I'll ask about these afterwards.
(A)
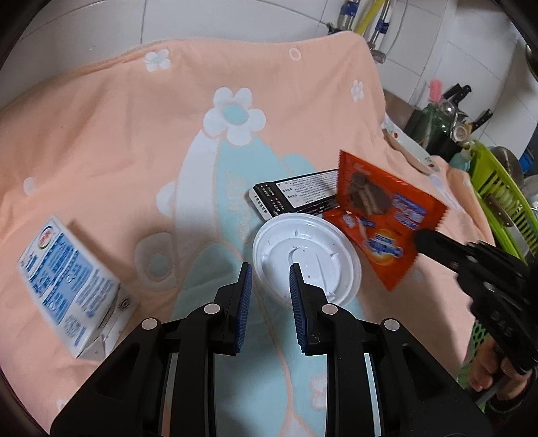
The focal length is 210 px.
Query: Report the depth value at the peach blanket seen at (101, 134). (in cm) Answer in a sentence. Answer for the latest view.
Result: It's 16.1 centimeters away.
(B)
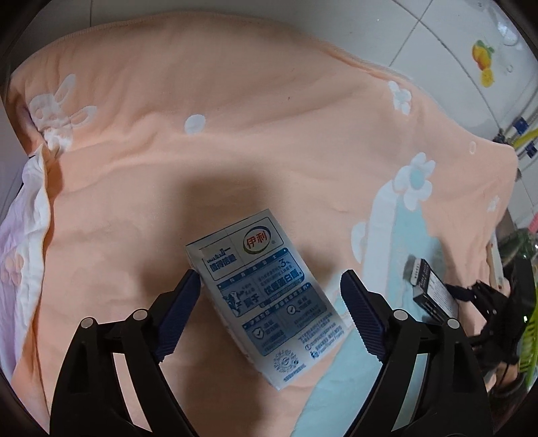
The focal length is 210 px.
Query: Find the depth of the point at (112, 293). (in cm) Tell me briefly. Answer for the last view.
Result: Roughly 11.6 centimeters.
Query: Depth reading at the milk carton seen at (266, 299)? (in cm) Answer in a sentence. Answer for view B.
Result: That's 11.6 centimeters.
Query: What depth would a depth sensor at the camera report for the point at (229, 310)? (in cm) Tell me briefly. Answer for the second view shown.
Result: 10.7 centimeters, roughly.
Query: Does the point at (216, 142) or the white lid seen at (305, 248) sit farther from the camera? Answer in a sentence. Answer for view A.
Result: It would be the point at (216, 142).
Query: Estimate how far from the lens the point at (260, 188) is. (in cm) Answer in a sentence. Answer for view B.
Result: The point at (260, 188) sits about 19.5 centimeters away.
